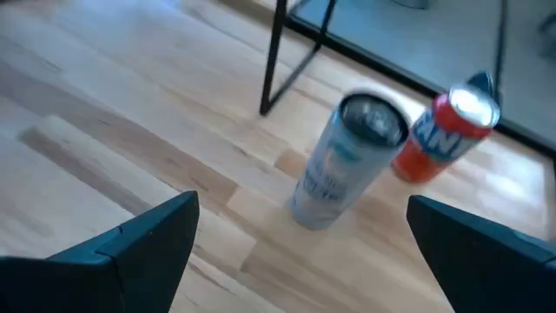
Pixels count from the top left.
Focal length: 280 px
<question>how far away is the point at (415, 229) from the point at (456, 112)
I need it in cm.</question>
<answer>About 23.2 centimetres.</answer>
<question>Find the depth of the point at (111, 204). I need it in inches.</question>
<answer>About 11.2 inches.</answer>
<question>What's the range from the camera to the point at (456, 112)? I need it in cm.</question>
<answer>About 28.3 centimetres.</answer>
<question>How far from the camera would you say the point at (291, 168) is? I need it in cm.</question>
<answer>About 35.1 centimetres.</answer>
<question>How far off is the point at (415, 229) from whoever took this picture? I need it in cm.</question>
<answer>About 10.3 centimetres.</answer>
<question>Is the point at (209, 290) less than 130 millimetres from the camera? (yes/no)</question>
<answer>No.</answer>
